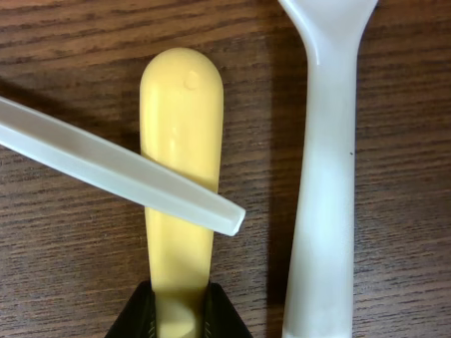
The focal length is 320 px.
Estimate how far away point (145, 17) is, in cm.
8.4
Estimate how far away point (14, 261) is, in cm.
9.3
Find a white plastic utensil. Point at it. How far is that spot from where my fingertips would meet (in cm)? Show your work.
Where the fingertips would meet: at (178, 297), depth ≈ 9.5 cm
White plastic utensil: at (36, 135), depth ≈ 8.0 cm
Ahead = object depth - fingertip depth = 8.0 - 9.5 = -1.5 cm
Right of the fingertips ≈ -3.5 cm
Down from the fingertips ≈ -4.6 cm
Total distance = √(ahead² + right² + down²) = √((-1.5)² + (-3.5)² + (-4.6)²) = 6.0 cm
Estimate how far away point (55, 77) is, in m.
0.085
